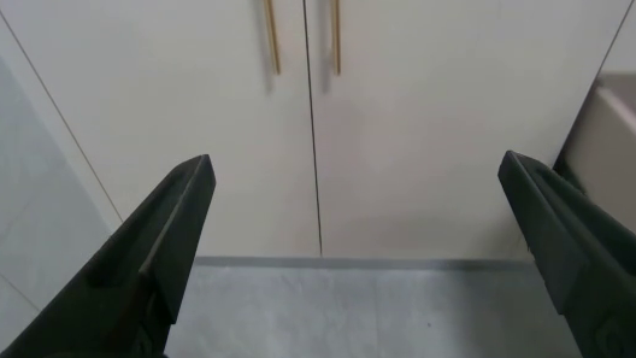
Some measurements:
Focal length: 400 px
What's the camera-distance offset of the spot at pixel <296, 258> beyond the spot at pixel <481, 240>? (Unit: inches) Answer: 5.8
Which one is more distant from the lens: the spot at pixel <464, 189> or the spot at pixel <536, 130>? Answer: spot at pixel <464, 189>
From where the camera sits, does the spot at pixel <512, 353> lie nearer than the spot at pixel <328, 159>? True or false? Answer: false
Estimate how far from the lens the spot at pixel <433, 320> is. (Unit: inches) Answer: 34.1
